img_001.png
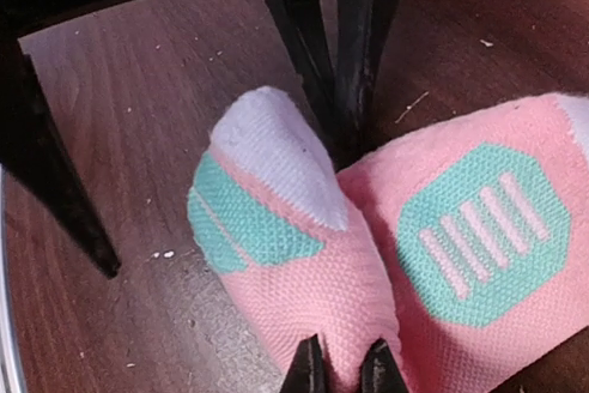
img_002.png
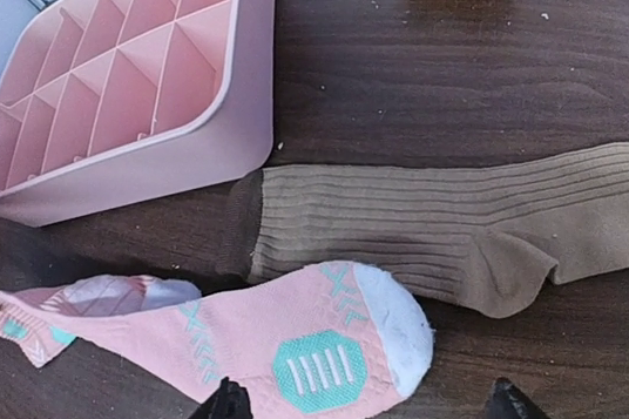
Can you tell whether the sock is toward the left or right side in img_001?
right
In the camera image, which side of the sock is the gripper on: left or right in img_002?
left
